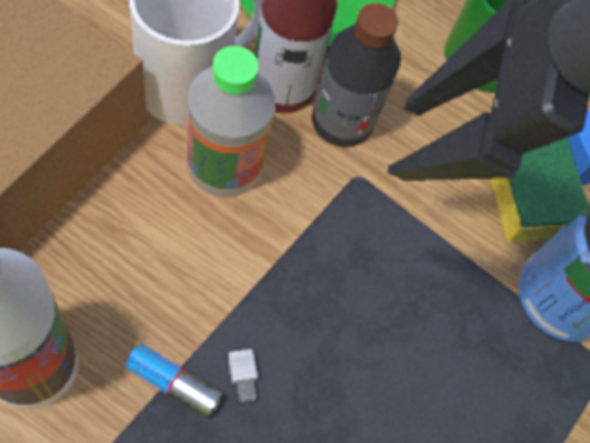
[INFO] depth at the plug at (243, 375) (centimeters): 57
[INFO] true distance the plug at (243, 375) to the sponge at (541, 193) (centimeters): 28
[INFO] point (312, 79)–point (18, 323) distance (centimeters): 33
[INFO] point (212, 48) compared to point (18, 323), nearer: point (18, 323)
[INFO] depth offset point (291, 92) relative to point (459, 157) (centimeters): 28
